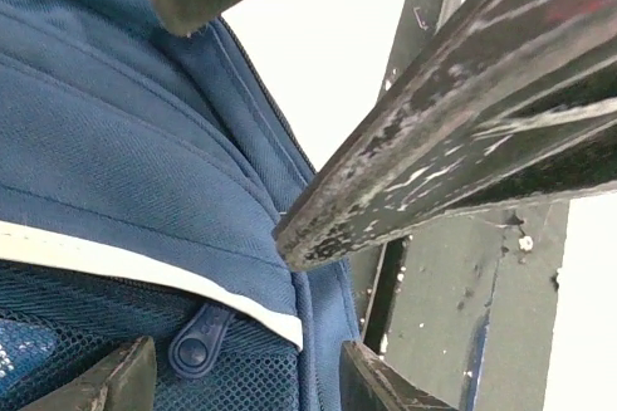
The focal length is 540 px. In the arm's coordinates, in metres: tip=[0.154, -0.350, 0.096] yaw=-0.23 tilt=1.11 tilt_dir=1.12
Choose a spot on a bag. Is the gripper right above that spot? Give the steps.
Bag: at (5, 171)
Spot straight below the gripper: (225, 358)
Gap right in the picture: about -0.064 m
Gap up in the picture: about 0.044 m
Picture right, in the arm's axes = (cos(yaw), sin(yaw)) = (cos(-0.23), sin(-0.23)) = (0.974, -0.228)
Picture up, in the arm's axes = (-sin(yaw), cos(yaw)) = (0.228, 0.974)
Move = gap right * picture right + gap up * picture up = -0.064 * (0.974, -0.228) + 0.044 * (0.228, 0.974) = (-0.052, 0.057) m
Target = tip + move = (0.154, -0.350) + (-0.052, 0.057) = (0.102, -0.293) m
Distance to move = sqrt((-0.052)^2 + 0.057^2) = 0.077 m
Lined up (within 0.02 m)? 0.077 >= 0.02, so no
